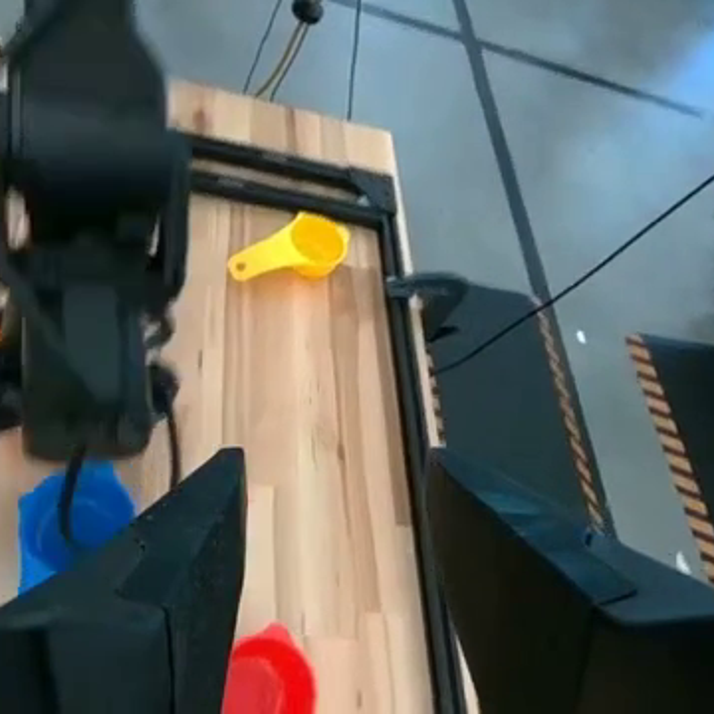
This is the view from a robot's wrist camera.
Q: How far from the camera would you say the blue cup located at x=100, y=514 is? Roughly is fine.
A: 49 centimetres
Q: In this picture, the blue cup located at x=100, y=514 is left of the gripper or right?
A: Left
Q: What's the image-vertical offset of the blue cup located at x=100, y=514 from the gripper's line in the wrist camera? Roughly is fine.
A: 23 centimetres down
